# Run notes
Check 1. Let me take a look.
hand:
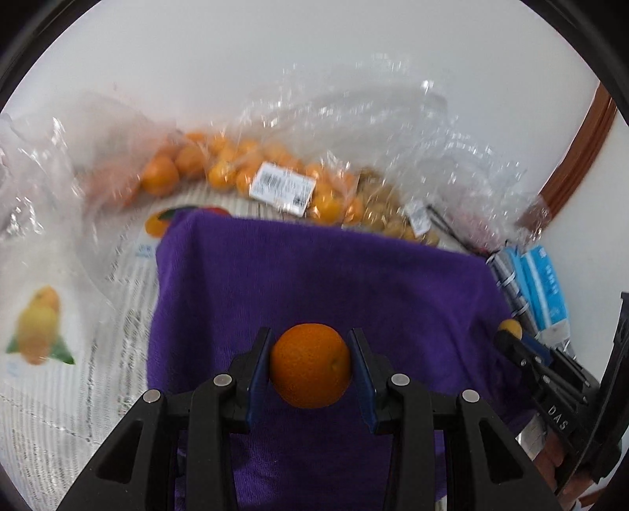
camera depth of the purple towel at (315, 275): 18.9 cm
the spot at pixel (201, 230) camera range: 14.9 cm
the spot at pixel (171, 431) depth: 5.8 cm
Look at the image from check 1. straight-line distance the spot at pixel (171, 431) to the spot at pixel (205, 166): 23.2 cm
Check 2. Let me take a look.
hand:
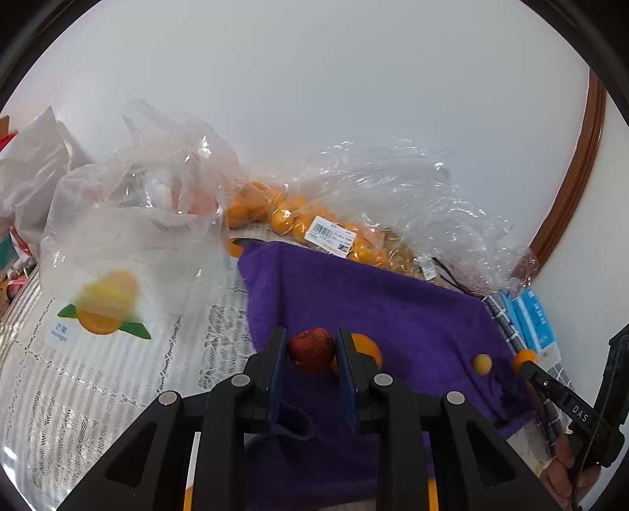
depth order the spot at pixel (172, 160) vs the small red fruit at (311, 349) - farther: the spot at pixel (172, 160)
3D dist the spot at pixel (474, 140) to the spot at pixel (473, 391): 41.8 cm
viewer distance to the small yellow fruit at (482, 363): 22.0 cm
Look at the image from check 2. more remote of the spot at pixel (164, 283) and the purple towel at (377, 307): the purple towel at (377, 307)
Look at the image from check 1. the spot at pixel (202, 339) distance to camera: 13.2 cm
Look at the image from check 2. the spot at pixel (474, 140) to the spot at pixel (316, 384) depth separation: 15.9 cm
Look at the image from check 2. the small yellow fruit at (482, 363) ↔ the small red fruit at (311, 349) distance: 24.4 cm
